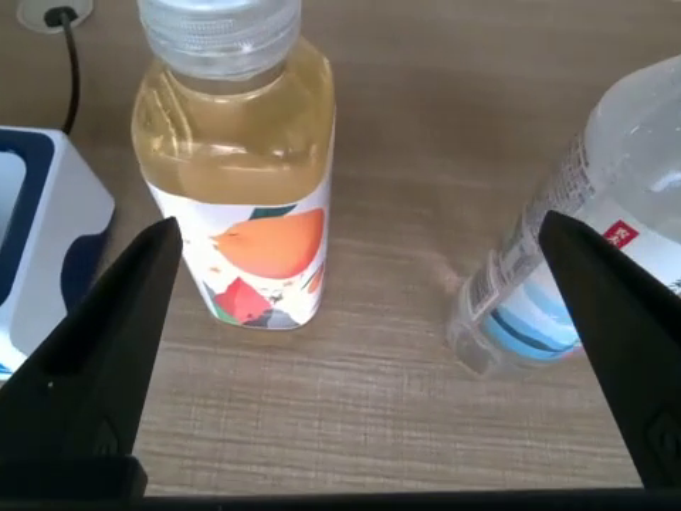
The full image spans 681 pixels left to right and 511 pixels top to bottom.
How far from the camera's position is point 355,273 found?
0.922ft

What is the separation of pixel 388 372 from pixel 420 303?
4.6 cm

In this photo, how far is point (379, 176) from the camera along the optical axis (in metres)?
0.31

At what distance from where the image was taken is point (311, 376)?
9.81 inches

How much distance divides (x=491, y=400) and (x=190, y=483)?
158 mm

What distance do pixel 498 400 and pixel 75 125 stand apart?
1.075 feet

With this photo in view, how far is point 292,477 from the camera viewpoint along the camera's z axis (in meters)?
0.23

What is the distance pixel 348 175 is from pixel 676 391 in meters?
0.25

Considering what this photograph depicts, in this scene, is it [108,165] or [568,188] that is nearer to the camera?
[568,188]

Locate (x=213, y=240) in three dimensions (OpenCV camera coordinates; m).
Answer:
(-0.050, -0.006, 0.180)

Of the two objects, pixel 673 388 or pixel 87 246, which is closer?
pixel 673 388

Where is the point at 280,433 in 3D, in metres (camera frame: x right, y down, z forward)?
(-0.031, 0.090, 0.234)

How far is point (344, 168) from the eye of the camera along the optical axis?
0.31 m

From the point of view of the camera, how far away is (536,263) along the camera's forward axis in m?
0.17

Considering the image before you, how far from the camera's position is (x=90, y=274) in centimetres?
26.1

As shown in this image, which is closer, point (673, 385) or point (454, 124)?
point (673, 385)

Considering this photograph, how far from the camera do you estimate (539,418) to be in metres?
0.24

